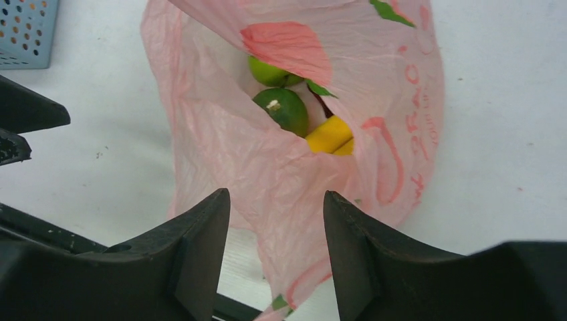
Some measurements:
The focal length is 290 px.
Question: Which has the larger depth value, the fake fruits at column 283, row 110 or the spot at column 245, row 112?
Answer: fake fruits at column 283, row 110

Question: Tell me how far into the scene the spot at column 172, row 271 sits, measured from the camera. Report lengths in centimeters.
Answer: 7.1

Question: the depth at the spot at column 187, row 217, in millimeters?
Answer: 103

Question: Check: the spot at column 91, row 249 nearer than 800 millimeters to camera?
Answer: yes

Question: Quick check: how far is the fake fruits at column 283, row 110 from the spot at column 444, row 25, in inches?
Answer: 9.2

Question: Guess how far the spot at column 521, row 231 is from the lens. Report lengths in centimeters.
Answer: 31.5

